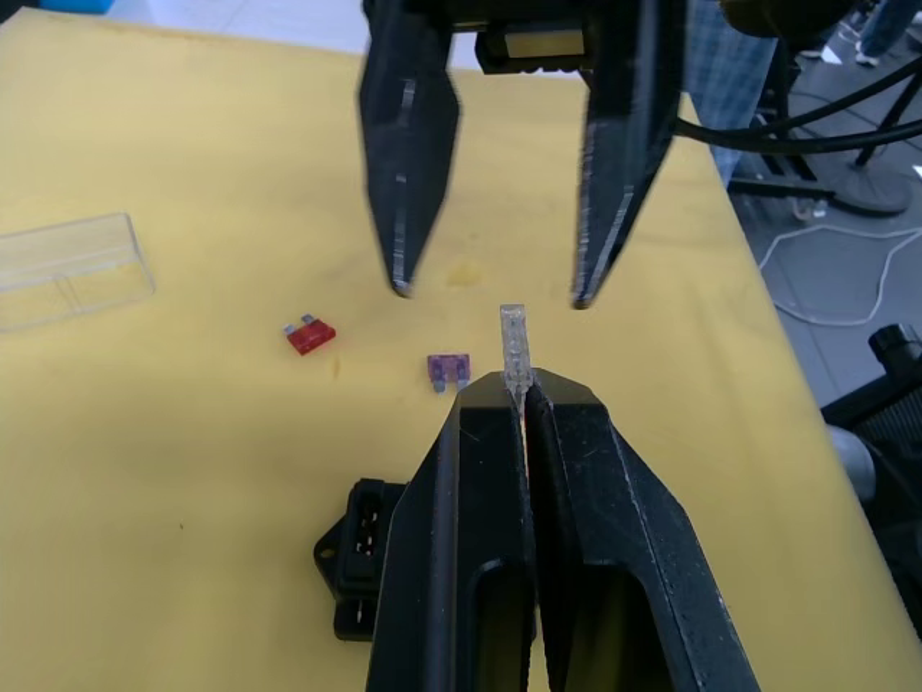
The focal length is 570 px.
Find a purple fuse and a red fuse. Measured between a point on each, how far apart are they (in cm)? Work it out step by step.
Purple fuse: at (448, 371), depth ≈ 24.4 cm
Red fuse: at (309, 336), depth ≈ 24.7 cm
Difference across the image ≈ 6.2 cm
Depth difference = 24.7 − 24.4 = 0.3 cm
Straight-line distance = √(difference across the image² + depth difference²) = √(6.2² + 0.3²) = 6.2 cm
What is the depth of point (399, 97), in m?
0.119
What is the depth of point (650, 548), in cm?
6.0
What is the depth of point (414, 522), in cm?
6.5
